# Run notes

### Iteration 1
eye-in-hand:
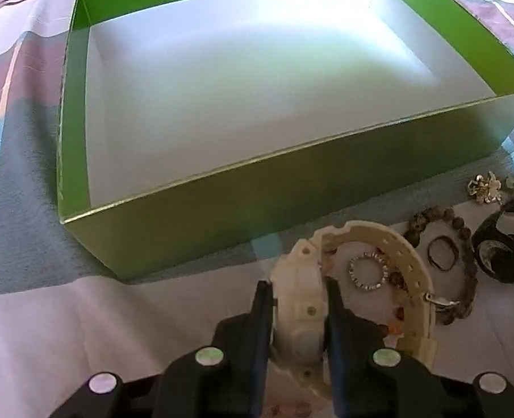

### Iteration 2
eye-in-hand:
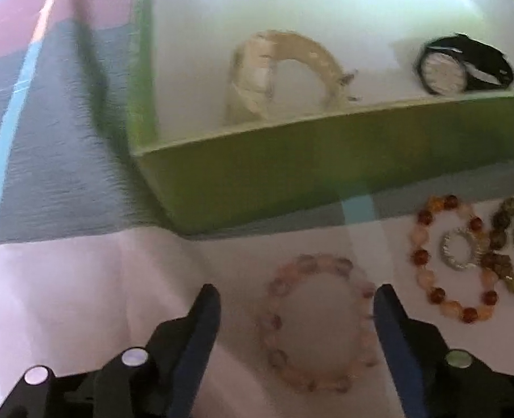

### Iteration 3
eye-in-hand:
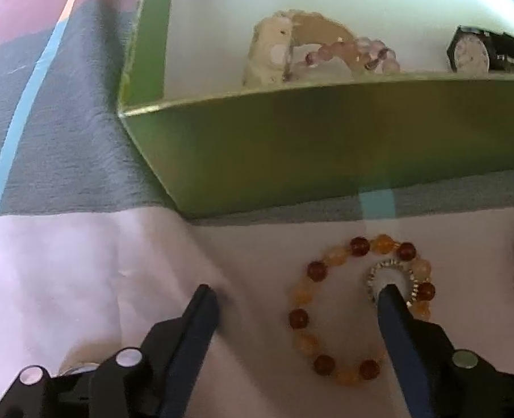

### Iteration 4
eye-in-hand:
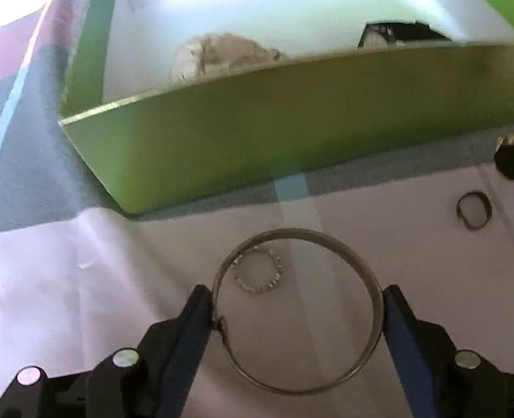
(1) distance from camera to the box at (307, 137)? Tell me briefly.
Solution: The depth of the box at (307, 137) is 5.8 inches.
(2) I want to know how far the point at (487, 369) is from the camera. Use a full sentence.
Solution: The picture puts the point at (487, 369) at a depth of 2.5 inches.
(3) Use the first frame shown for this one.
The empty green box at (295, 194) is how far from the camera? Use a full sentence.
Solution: Measured from the camera, the empty green box at (295, 194) is 6.4 inches away.
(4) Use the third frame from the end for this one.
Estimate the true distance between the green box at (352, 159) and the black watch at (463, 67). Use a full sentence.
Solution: The green box at (352, 159) and the black watch at (463, 67) are 4.2 inches apart.
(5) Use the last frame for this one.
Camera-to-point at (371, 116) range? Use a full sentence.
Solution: The z-distance from the camera to the point at (371, 116) is 5.6 inches.
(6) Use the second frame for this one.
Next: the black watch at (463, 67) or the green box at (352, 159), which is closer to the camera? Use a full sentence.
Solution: When the black watch at (463, 67) and the green box at (352, 159) are compared by distance to the camera, the closer is the green box.
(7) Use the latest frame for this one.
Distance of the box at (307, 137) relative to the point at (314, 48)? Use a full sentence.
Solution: The 3D distance between the point at (314, 48) and the box at (307, 137) comes to 4.2 inches.
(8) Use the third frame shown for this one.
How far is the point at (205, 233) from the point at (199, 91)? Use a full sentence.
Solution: The point at (199, 91) lies at a distance from the point at (205, 233) of about 3.0 inches.
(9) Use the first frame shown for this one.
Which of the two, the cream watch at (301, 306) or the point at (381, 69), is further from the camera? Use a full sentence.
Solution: When the cream watch at (301, 306) and the point at (381, 69) are compared by camera distance, the farther is the point at (381, 69).
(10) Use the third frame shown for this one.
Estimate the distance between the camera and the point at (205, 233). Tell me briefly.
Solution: The point at (205, 233) sits 5.6 inches from the camera.
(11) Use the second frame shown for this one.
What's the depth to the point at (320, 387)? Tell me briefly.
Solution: The point at (320, 387) sits 5.1 inches from the camera.
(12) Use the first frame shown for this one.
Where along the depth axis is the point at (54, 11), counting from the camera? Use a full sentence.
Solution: Measured from the camera, the point at (54, 11) is 12.6 inches away.
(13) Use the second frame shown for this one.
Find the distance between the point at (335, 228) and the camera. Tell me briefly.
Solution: The camera depth at the point at (335, 228) is 6.1 inches.
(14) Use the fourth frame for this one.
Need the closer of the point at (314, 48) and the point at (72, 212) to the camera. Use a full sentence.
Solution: Weighing the point at (314, 48) against the point at (72, 212) for camera distance, the nearer is the point at (72, 212).
